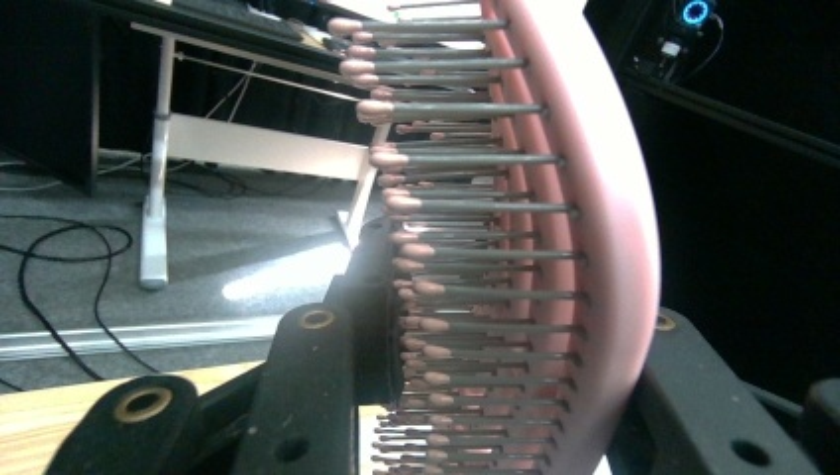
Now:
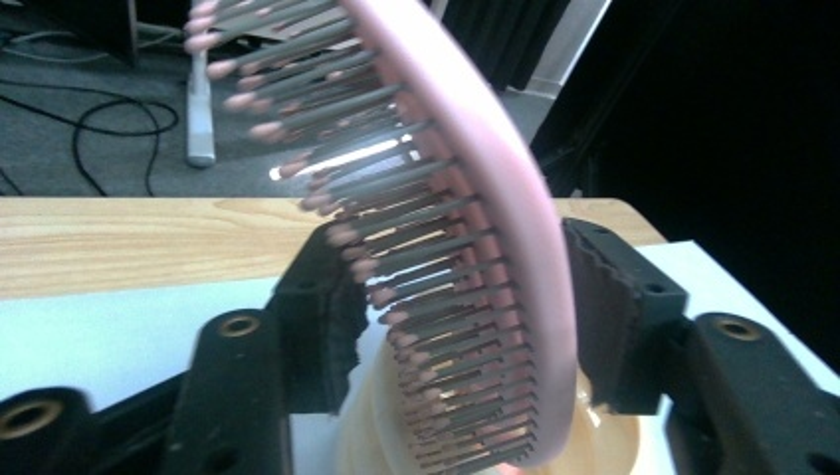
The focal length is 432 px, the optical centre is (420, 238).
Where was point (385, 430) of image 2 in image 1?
out of view
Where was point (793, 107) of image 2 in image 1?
[678, 222]
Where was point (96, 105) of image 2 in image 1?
[47, 232]
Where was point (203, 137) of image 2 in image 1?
[156, 259]
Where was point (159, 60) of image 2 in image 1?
[116, 183]
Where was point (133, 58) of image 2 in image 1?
[91, 187]
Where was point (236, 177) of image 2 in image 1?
[189, 297]
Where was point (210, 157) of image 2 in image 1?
[163, 279]
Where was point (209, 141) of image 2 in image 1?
[162, 263]
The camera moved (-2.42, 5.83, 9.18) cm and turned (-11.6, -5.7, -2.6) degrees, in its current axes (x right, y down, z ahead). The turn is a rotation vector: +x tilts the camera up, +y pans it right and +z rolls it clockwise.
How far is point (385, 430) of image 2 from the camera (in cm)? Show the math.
Match in image 1: out of view, so can't triangulate
Depth by eye ≈ 13.3 cm
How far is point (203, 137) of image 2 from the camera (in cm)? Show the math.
Match in image 1: (156, 259)
Lens distortion: small
Corrected for the turn = (156, 259) rotated by (11.6, 5.7, 2.6) degrees = (210, 162)
Shift in y = 162 - 137 = 25 px
Pixels from centre = 162 - 238 = -76 px
Depth = (focal length · move down - pixels from centre · move ahead) / shift = (432 · 5.83 - (-76) · 9.18) / 25 = (2518.56 - (-697.68)) / 25 = 3216.24 / 25 = 128.6 cm
